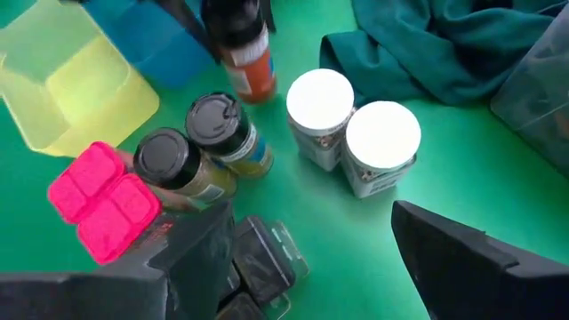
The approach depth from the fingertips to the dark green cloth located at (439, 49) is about 189 mm.
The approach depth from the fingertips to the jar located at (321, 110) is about 99 mm.
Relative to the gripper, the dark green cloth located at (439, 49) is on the right.
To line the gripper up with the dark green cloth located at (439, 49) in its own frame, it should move 131 mm to the right and 60 mm up.
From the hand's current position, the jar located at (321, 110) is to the right.
